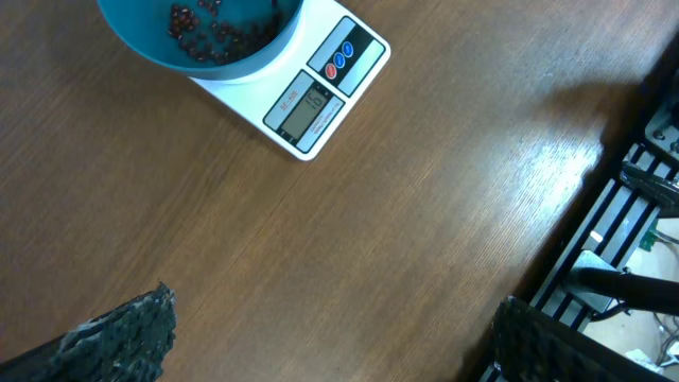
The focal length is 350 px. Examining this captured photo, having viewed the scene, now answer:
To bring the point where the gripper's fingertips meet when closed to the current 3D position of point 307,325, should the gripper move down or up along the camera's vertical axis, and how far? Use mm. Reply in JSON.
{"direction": "down", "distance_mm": 101}

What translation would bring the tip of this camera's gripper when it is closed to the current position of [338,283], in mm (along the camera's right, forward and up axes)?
(0, 255, -60)

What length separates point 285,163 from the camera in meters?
0.359

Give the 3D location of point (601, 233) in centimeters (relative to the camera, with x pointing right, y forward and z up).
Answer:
(26.6, 34.8, -4.3)

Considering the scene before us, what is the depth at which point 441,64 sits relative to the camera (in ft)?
1.230

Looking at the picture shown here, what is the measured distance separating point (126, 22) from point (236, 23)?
0.095 metres

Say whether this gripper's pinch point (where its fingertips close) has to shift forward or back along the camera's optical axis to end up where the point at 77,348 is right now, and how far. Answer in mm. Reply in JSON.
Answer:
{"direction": "back", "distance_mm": 33}

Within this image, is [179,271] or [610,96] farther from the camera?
[610,96]

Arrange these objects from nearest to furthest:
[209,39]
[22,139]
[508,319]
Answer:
1. [508,319]
2. [209,39]
3. [22,139]

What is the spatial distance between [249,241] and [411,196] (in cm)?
17.2

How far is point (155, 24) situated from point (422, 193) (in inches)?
11.92

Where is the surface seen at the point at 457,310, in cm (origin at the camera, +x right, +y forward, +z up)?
(12.1, 35.3, -12.2)

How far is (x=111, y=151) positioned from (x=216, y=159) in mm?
109

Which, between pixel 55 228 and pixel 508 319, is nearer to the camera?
pixel 508 319

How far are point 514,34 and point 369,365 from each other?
0.389 meters

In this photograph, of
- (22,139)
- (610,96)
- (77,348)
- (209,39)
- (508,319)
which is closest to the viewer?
(77,348)

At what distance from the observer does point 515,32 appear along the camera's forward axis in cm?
38.2

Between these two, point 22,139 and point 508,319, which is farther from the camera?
point 22,139

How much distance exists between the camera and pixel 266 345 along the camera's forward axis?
0.343 m

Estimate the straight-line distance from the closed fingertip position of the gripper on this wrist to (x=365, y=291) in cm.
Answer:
26.6

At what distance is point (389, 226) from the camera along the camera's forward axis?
35.8 centimetres

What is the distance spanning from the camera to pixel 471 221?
1.185 feet

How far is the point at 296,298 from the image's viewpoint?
13.69 inches

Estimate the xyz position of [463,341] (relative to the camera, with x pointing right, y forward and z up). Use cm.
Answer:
(12.6, 35.1, -15.3)

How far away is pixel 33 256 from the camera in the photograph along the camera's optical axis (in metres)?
0.342

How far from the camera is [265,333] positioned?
0.344m

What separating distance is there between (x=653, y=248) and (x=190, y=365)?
0.494 metres
